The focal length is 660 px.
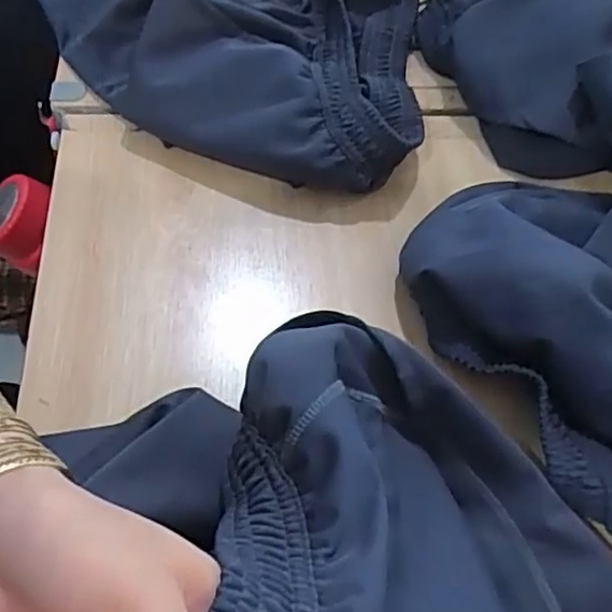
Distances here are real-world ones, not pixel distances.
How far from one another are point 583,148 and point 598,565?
288 mm

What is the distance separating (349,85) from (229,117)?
0.097m

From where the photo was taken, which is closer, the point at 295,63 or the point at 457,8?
the point at 295,63

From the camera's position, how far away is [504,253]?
40.1 cm

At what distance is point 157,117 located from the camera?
0.483 metres

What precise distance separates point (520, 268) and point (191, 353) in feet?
0.679

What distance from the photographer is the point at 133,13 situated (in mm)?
545

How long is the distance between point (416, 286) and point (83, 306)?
21.7 centimetres

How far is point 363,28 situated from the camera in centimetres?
58.3

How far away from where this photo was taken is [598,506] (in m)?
0.378

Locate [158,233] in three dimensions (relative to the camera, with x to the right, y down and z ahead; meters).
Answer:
(-0.106, -0.052, 0.463)

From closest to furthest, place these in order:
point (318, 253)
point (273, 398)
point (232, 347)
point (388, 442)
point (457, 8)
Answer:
point (273, 398)
point (388, 442)
point (232, 347)
point (318, 253)
point (457, 8)

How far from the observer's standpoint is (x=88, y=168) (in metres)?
0.485

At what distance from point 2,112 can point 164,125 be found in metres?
0.688

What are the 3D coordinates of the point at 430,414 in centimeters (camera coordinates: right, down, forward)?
(6.5, 5.6, 36.5)

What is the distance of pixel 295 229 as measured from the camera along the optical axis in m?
0.479

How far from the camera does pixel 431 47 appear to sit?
0.555m

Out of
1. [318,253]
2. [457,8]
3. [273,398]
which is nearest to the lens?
[273,398]

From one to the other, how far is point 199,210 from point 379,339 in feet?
0.637

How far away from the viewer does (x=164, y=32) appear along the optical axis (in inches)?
19.07

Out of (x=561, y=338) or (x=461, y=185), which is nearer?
(x=561, y=338)

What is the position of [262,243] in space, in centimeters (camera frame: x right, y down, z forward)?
(-3.2, -4.6, 47.1)

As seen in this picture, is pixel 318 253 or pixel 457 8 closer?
pixel 318 253
